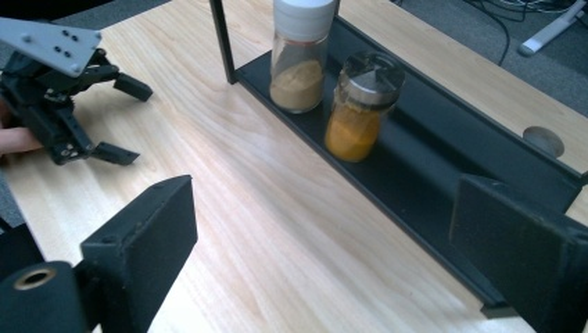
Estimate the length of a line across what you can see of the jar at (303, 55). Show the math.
Real size ~ 5.9 cm
Opposite edges: (272, 54), (326, 57)
Size in the image = sqrt((326 - 272)**2 + (57 - 54)**2) = 54 px
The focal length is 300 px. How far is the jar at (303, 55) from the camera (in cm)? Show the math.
Depth = focal length * real size / size in the image = 300 * 5.9 / 54 = 32.8 cm
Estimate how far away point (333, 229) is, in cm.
31.9
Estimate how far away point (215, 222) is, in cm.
31.8
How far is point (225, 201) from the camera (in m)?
0.33
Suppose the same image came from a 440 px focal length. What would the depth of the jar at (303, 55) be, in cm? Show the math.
Depth = focal length * real size / size in the image = 440 * 5.9 / 54 = 48.1 cm
